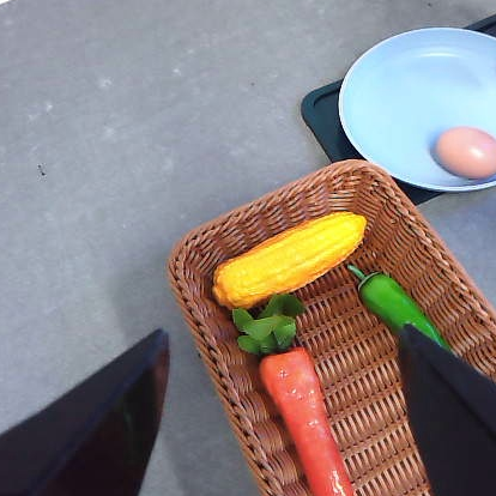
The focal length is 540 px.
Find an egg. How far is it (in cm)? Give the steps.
Location: (469, 152)
Edges: (463, 176), (475, 128)
Size in the image = √((475 - 463)² + (176 - 128)²) = 49 px
True size ≈ 4.5 cm
Depth = focal length · true size / size in the image = 540 · 4.5 / 49 = 49.6 cm
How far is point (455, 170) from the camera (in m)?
0.50
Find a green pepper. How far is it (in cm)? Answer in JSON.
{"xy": [397, 304], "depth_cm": 41.9}
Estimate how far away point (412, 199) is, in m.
0.51
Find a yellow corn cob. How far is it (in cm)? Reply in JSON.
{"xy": [289, 260], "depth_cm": 43.0}
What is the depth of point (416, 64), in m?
0.59
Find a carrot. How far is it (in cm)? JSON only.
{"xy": [307, 415], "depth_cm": 38.4}
